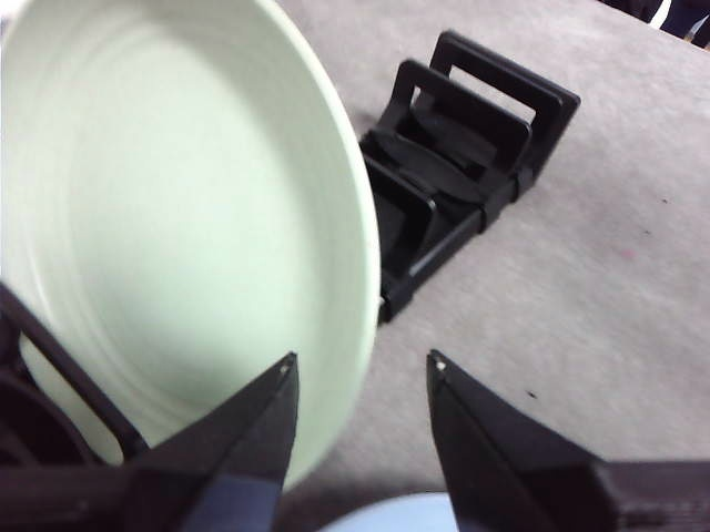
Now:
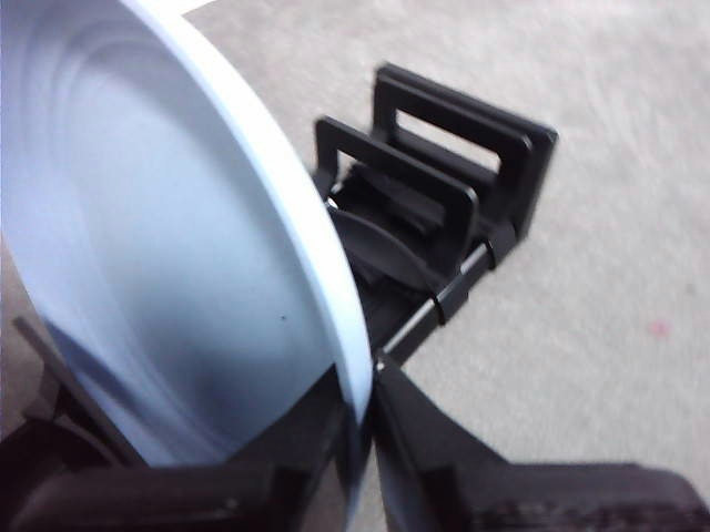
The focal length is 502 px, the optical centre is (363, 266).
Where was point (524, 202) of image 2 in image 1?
[545, 150]
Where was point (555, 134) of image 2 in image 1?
[579, 99]
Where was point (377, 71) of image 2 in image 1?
[442, 33]
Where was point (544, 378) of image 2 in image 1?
[553, 274]
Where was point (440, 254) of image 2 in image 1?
[491, 175]
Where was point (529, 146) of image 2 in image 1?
[561, 105]
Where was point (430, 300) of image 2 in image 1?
[478, 209]
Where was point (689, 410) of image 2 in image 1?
[649, 303]
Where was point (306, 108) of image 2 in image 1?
[350, 61]
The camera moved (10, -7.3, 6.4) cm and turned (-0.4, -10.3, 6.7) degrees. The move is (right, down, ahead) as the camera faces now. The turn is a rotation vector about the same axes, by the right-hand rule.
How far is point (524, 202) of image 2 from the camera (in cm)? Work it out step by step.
Match in image 1: (545, 150)
Lens distortion: small
Corrected for the turn = (545, 150) rotated by (0.4, 10.3, -6.7) degrees = (639, 108)
Parallax in x = 639 - 524 = 115 px
Pixels from centre = 639 - 363 = 276 px
Depth = (focal length · move right - pixels from centre · move ahead) / parallax = (502 · 10 - 276 · 6.4) / 115 = (5020 - 1766.4) / 115 = 3253.6 / 115 = 28.3 cm
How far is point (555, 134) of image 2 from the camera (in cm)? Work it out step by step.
Match in image 1: (579, 99)
Lens distortion: small
Corrected for the turn = (579, 99) rotated by (0.4, 10.3, -6.7) degrees = (672, 46)
Parallax in x = 672 - 555 = 117 px
Pixels from centre = 672 - 363 = 309 px
Depth = (focal length · move right - pixels from centre · move ahead) / parallax = (502 · 10 - 309 · 6.4) / 117 = (5020 - 1977.6) / 117 = 3042.4 / 117 = 26.0 cm
